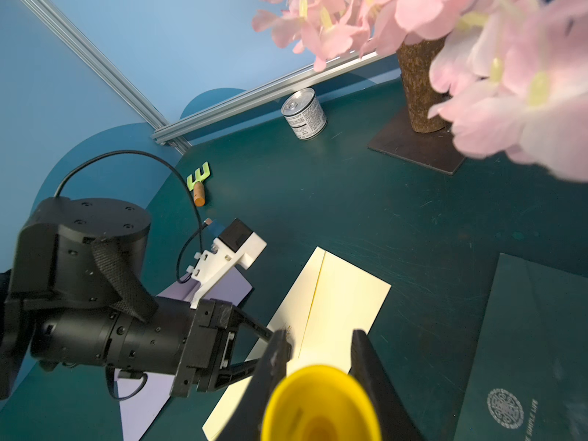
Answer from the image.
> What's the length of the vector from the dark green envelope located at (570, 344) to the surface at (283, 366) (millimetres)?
Roughly 225 millimetres
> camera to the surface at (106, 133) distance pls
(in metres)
Roughly 0.690 metres
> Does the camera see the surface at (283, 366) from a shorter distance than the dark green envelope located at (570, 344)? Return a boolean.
True
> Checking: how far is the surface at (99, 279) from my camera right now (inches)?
Roughly 7.9 inches
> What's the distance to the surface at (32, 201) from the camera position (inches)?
Roughly 23.0 inches
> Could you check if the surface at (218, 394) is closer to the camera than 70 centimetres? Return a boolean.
True
